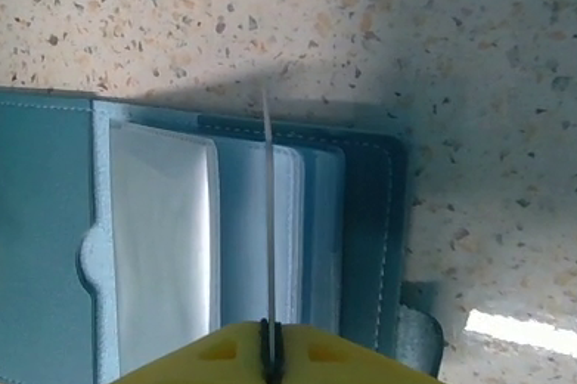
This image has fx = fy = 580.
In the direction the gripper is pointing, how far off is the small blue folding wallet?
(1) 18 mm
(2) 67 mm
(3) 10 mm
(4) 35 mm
(2)
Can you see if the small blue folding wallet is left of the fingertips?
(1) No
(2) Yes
(2)
